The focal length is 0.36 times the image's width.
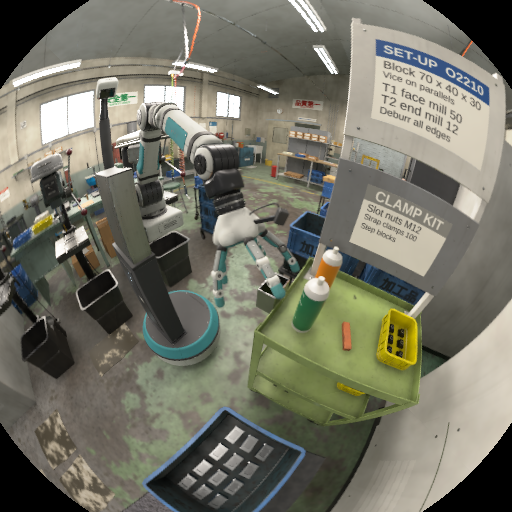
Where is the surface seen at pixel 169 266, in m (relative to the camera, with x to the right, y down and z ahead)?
(-0.816, 0.099, 1.605)

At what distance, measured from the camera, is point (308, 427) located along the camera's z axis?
2.648 feet

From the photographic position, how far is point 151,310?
83.3cm

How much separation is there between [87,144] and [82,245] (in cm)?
409.7

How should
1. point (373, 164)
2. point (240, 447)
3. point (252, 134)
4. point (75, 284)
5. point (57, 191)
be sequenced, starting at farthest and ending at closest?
point (252, 134), point (373, 164), point (75, 284), point (57, 191), point (240, 447)

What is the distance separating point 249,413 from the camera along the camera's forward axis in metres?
0.90

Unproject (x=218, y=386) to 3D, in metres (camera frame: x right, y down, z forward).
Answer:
(-0.261, 0.908, 1.039)

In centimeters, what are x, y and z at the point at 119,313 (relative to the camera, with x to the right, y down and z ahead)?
(-118.0, 49.7, 123.2)

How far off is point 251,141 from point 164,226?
8.46m

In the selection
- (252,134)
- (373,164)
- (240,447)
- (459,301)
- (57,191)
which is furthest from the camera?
(252,134)

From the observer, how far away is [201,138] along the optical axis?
288 millimetres

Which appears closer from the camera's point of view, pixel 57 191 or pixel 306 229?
pixel 57 191

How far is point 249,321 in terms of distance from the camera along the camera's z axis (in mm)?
1510

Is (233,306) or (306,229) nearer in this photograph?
(306,229)

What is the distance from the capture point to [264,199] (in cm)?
384.1

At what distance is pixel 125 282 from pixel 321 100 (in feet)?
26.97

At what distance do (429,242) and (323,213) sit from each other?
1440 mm

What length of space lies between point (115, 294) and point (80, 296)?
1.268 ft

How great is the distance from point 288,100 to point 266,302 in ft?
27.89

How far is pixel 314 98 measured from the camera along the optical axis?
511.9 cm

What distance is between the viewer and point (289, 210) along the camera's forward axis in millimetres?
3455

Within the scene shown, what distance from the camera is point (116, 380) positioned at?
0.89m

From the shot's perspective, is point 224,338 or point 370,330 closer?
point 370,330
